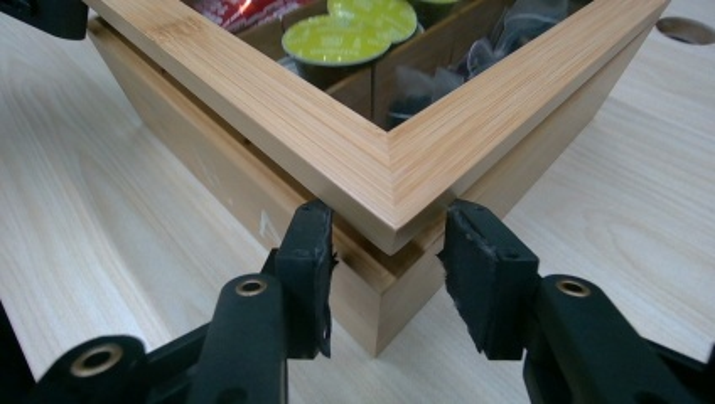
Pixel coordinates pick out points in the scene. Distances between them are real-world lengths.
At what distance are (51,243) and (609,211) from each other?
318mm

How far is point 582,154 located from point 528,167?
92mm

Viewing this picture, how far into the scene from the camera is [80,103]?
0.28 m

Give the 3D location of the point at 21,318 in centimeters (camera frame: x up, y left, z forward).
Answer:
(-5.6, 16.3, 17.6)

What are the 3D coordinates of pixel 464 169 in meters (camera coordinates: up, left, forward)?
(0.008, -0.027, 0.091)

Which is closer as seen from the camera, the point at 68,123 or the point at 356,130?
the point at 356,130

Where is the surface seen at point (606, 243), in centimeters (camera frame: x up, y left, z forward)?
(-2.2, -13.7, 19.9)

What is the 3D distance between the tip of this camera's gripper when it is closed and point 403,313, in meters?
0.05

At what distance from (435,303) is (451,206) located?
10.0cm

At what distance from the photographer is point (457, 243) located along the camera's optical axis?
85mm

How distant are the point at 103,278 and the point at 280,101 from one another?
0.15 meters

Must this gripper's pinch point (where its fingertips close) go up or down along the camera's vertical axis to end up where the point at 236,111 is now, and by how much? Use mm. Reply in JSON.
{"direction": "up", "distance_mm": 35}

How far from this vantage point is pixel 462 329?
17.2 cm

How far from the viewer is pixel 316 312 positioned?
7.2cm

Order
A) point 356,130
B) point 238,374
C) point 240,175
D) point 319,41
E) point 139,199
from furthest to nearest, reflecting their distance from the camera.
1. point 139,199
2. point 319,41
3. point 240,175
4. point 356,130
5. point 238,374

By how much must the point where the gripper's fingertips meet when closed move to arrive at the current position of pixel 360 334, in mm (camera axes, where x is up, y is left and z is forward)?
(-46, 7, 39)

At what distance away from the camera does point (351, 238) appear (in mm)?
97

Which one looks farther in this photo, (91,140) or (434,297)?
(91,140)

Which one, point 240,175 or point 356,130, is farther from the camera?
point 240,175

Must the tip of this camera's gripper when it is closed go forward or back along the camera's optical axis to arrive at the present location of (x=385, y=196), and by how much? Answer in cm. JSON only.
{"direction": "back", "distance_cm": 2.8}

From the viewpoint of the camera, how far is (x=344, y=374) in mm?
161

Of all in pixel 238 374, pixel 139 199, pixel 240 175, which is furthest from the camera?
pixel 139 199

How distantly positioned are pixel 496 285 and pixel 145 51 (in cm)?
16.3

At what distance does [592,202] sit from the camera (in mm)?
215

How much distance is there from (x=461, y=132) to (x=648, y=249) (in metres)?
0.17

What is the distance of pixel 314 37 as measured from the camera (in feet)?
0.58

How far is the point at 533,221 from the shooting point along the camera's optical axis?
0.21 metres
